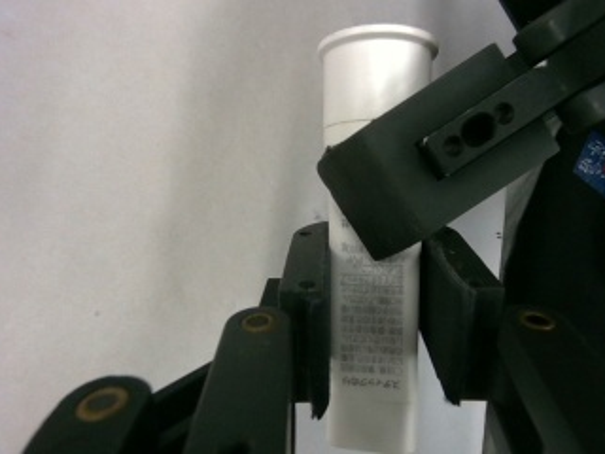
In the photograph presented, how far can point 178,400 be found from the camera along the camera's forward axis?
6.7 cm

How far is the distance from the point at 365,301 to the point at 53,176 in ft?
0.358

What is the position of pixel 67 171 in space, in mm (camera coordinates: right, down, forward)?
(-74, -18, 136)

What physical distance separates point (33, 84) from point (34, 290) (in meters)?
0.065

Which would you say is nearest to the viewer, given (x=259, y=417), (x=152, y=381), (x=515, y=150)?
(x=259, y=417)

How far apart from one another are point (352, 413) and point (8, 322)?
0.107 m

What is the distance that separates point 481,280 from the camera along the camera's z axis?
0.220 ft

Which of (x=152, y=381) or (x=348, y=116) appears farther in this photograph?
(x=152, y=381)

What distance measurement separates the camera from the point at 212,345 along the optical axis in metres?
0.139

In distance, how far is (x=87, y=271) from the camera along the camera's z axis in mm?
134

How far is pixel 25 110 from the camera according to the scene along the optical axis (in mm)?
136

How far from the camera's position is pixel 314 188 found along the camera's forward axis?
15.2 cm

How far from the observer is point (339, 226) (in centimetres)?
8.9

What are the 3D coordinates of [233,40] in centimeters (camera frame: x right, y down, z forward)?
(-2.5, -6.8, 15.2)

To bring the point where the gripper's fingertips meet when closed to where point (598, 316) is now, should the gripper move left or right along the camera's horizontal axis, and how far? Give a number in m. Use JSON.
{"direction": "right", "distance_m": 0.183}

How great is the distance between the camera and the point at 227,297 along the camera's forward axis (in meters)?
0.141

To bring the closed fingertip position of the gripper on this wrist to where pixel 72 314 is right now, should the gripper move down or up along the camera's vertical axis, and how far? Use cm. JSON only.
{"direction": "down", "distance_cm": 1.9}

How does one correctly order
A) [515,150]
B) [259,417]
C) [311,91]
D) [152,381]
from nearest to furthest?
[259,417], [515,150], [152,381], [311,91]

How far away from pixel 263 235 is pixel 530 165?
94 mm

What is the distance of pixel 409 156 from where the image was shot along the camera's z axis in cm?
6.2

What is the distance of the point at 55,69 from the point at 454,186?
5.34 inches

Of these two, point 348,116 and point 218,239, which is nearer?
point 348,116

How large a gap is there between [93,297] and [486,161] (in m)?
0.121

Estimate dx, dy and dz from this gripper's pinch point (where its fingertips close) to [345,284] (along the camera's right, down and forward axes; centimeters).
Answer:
(-1.1, 0.4, -2.7)

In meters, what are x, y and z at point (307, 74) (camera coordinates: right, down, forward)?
(0.002, -0.058, 0.156)

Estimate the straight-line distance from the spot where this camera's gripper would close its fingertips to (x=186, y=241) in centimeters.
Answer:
6.5
